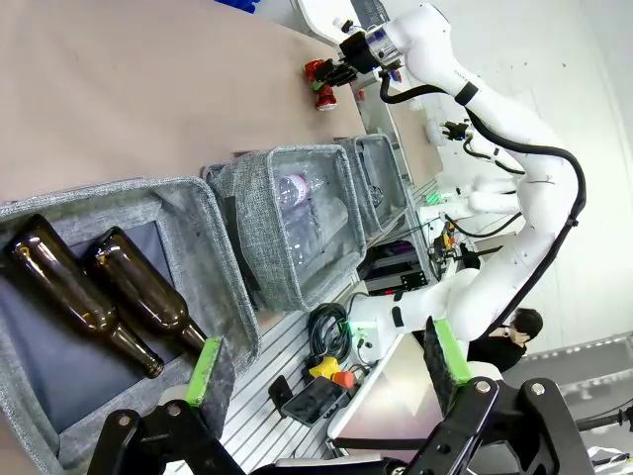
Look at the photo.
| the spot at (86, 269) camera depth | 30.0 cm |
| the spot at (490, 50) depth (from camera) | 277.8 cm |
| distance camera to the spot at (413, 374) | 113.3 cm |
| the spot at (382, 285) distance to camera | 214.2 cm |
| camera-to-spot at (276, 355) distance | 73.6 cm |
